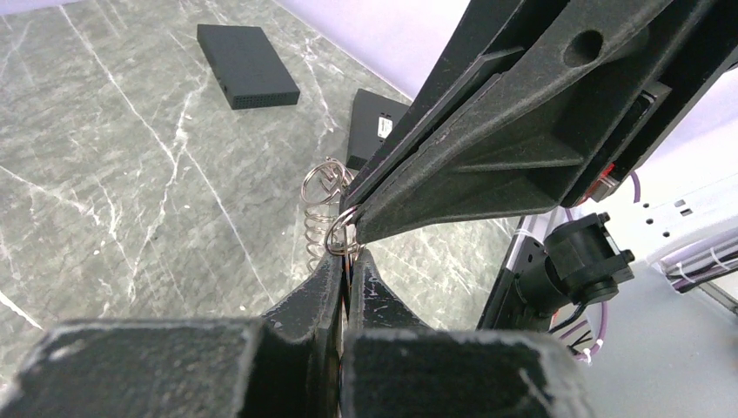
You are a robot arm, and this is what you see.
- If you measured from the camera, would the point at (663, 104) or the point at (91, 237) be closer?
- the point at (663, 104)
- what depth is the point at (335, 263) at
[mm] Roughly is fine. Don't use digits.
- one hundred twenty-two millimetres
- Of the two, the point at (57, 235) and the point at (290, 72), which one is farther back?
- the point at (290, 72)
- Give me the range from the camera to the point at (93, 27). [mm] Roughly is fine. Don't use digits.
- five hundred eleven millimetres
